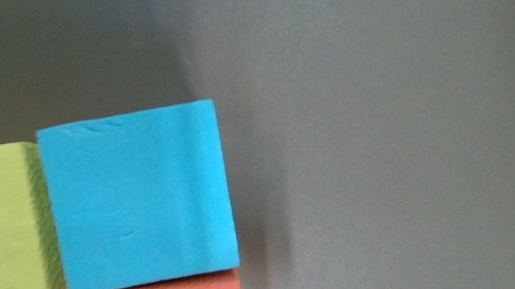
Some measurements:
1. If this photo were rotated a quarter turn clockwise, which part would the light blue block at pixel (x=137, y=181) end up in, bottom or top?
Top
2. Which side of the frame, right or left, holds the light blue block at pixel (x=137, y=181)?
Left
